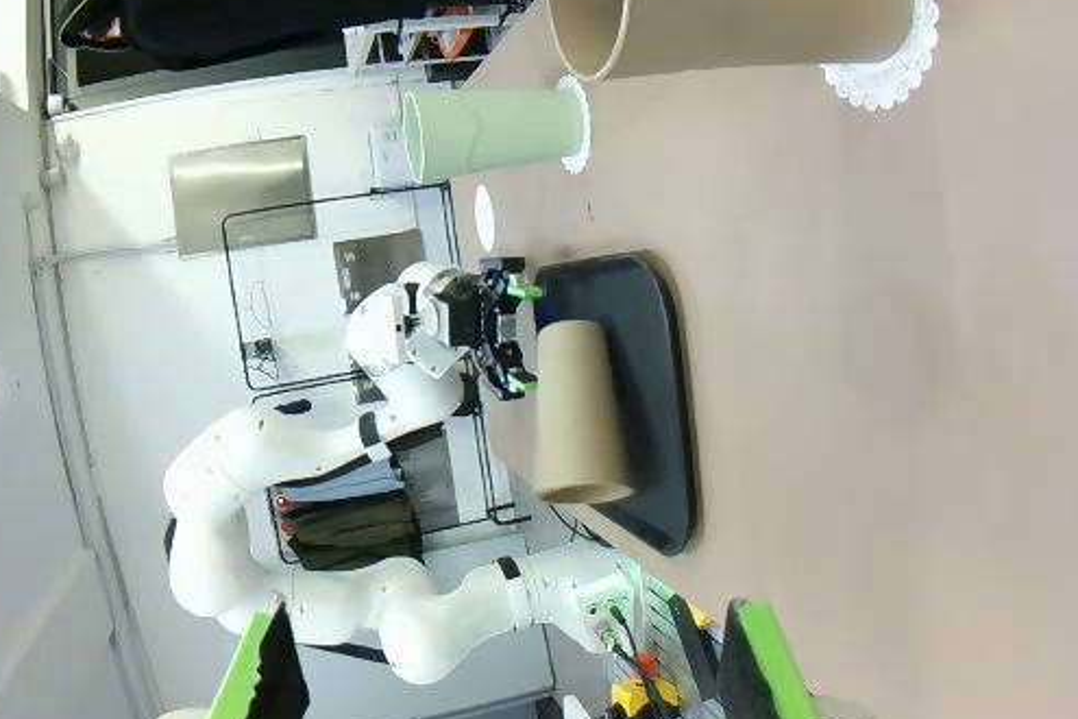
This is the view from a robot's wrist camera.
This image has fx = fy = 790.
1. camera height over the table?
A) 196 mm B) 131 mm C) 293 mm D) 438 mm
C
